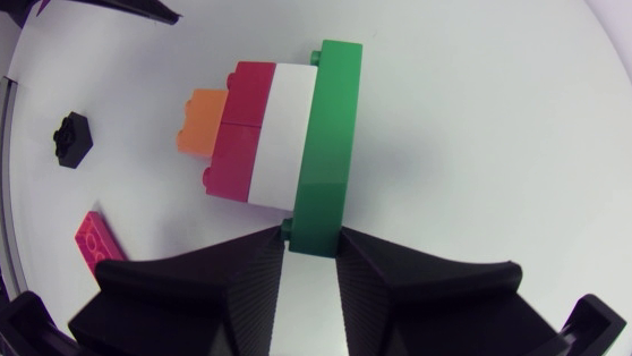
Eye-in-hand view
**At what distance from the camera does the green brick at pixel [325, 143] appear?
(a) 178 mm
(b) 264 mm
(c) 120 mm**
(c)

**Tell me the distance between the camera and the red brick at pixel [238, 132].
(a) 122 mm
(b) 79 mm**
(a)

**Estimate how far the white brick at pixel [283, 132] lies from the green brick at pixel [325, 143] in the physical scene.
(a) 10 mm
(b) 5 mm
(c) 21 mm**
(c)

**What's the distance between the spot at [135, 117] and the red brick at pixel [238, 132]?
(a) 90 mm
(b) 54 mm
(c) 151 mm**
(a)

**What distance separates the spot at [164, 92] from the camera?
(a) 143 mm
(b) 230 mm**
(a)

